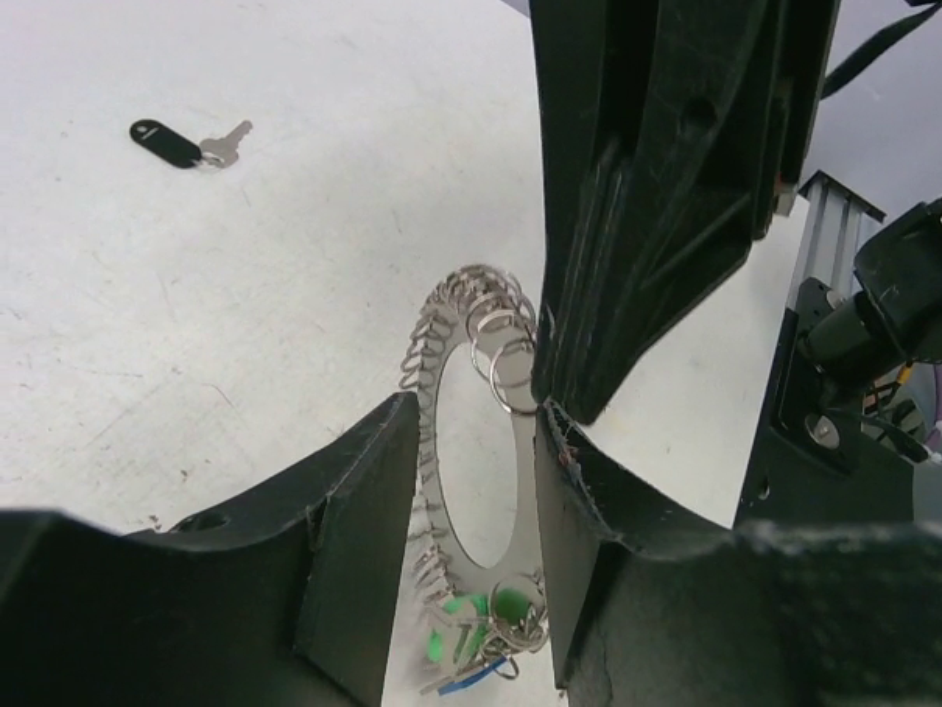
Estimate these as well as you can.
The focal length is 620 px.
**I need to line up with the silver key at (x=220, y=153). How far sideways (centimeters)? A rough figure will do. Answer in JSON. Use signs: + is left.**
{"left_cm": 18}

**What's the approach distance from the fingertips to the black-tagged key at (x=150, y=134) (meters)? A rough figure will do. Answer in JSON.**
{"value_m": 0.27}

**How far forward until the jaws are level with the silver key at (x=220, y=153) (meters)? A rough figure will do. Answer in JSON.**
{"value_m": 0.27}

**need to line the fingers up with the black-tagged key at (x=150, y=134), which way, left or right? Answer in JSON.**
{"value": "left"}

